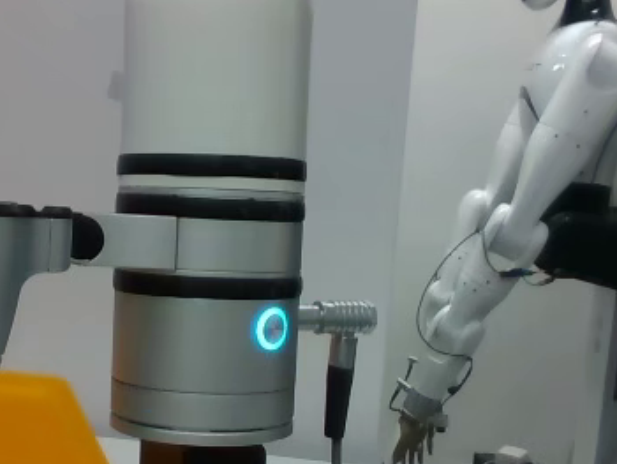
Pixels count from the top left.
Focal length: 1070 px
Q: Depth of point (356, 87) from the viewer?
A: Point (356, 87) sits about 782 mm away.
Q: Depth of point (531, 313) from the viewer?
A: Point (531, 313) sits about 2531 mm away.
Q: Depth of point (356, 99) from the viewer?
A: Point (356, 99) sits about 783 mm away.
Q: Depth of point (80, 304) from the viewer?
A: Point (80, 304) sits about 802 mm away.
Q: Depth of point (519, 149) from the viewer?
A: Point (519, 149) sits about 2076 mm away.
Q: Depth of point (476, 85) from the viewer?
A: Point (476, 85) sits about 2504 mm away.
